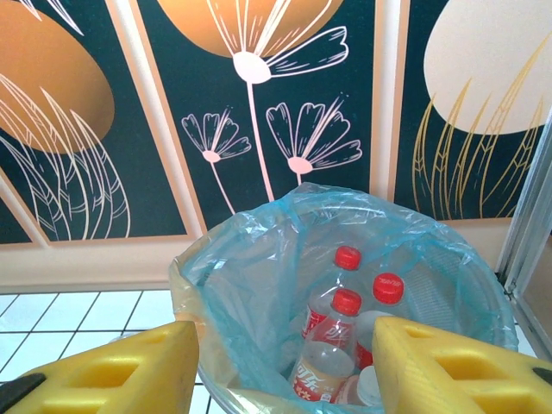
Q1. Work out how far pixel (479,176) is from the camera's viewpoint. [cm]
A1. about 55.7 cm

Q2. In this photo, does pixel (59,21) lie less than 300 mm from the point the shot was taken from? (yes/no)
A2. no

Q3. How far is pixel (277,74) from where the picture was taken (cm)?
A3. about 48.7 cm

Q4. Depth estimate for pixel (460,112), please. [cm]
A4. about 49.8 cm

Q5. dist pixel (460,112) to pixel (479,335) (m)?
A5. about 0.350 m

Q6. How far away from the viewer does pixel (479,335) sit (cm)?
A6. about 27.3 cm

